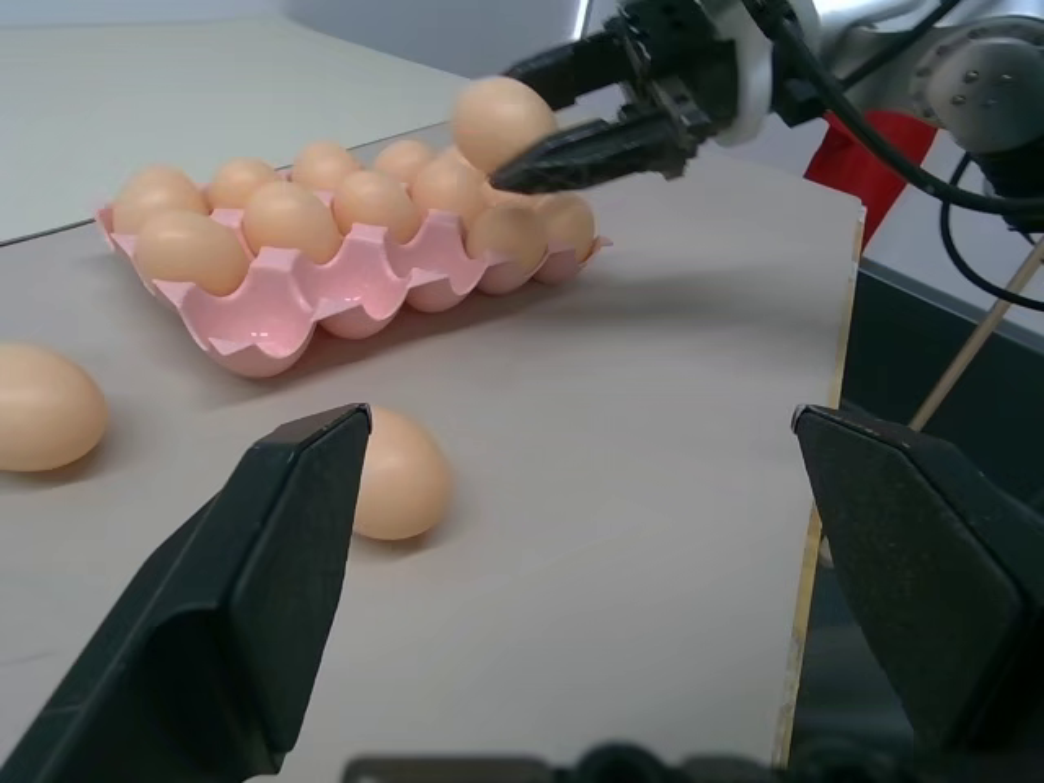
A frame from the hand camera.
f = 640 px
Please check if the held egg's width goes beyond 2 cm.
yes
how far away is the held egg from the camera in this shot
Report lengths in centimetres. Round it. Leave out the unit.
27
